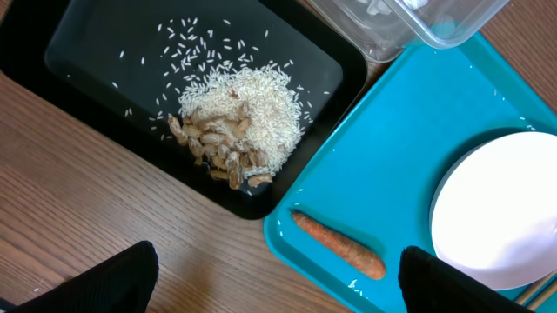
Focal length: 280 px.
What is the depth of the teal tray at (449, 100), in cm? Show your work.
Actual span ~ 30.6 cm
Edge pixels: (317, 284), (504, 60)
Apparent span = sqrt((504 - 317)**2 + (284 - 60)**2) = 292 px
Distance = focal length * actual span / apparent span = 280 * 30.6 / 292 = 29.3 cm
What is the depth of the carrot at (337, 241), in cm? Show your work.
Actual span ~ 12.2 cm
Edge pixels: (295, 212), (385, 274)
Apparent span = sqrt((385 - 295)**2 + (274 - 212)**2) = 109 px
Distance = focal length * actual span / apparent span = 280 * 12.2 / 109 = 31.3 cm
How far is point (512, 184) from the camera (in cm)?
32.1
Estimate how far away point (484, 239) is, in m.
0.336
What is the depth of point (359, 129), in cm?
29.7
